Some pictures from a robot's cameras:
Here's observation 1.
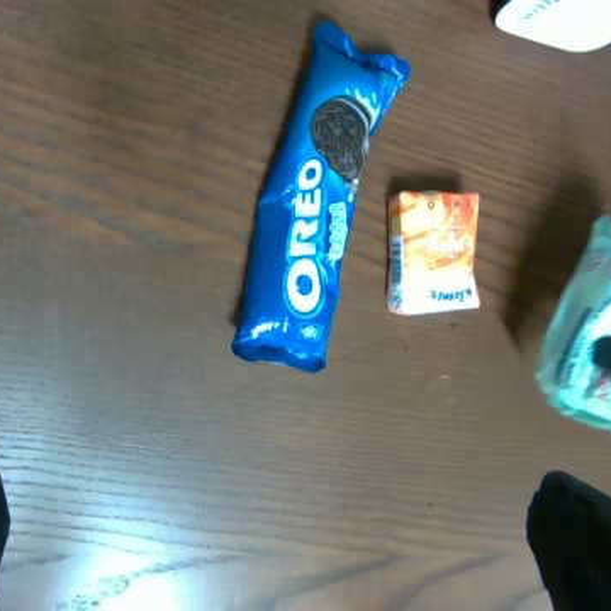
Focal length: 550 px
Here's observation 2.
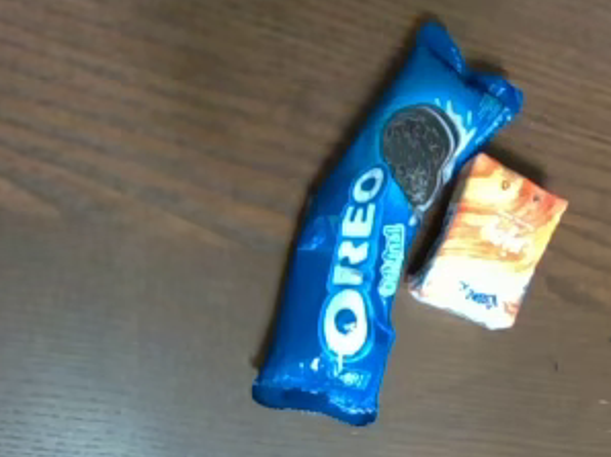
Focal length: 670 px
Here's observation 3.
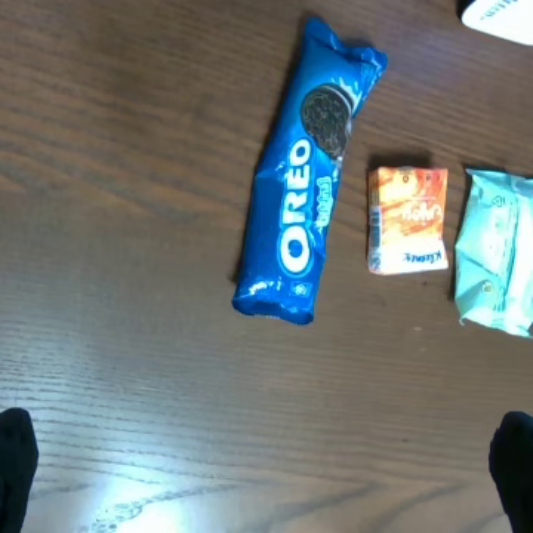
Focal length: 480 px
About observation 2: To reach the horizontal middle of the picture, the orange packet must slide left.
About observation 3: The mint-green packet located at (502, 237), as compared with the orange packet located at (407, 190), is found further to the right in the image.
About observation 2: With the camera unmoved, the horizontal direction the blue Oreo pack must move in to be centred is left.
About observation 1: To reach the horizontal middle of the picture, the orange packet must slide left.
